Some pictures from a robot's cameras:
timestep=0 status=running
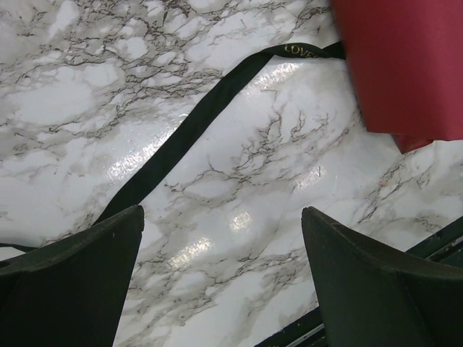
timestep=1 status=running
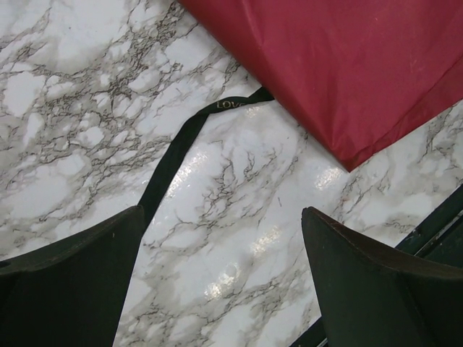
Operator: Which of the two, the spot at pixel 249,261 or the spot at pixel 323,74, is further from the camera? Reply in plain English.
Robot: Seen from the camera, of the spot at pixel 249,261 and the spot at pixel 323,74 the further one is the spot at pixel 249,261.
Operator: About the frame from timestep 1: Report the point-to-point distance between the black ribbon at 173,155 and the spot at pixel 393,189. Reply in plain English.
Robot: The black ribbon at 173,155 and the spot at pixel 393,189 sit about 28.1 centimeters from each other.
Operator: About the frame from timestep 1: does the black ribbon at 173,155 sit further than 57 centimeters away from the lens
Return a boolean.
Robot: false
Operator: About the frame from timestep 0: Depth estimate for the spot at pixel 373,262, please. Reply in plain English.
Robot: From where the picture was taken, the spot at pixel 373,262 is about 7.7 centimeters away.
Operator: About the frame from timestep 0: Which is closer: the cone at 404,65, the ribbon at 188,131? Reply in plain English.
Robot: Comparing how far the cone at 404,65 and the ribbon at 188,131 are from the camera, the nearer is the cone.
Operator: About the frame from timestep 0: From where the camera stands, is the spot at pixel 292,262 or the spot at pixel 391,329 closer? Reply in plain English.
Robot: Between the spot at pixel 391,329 and the spot at pixel 292,262, the nearer to the camera turns out to be the spot at pixel 391,329.
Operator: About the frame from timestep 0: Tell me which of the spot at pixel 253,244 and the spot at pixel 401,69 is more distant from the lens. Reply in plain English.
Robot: Looking at the spot at pixel 253,244 and the spot at pixel 401,69, the one further back is the spot at pixel 253,244.
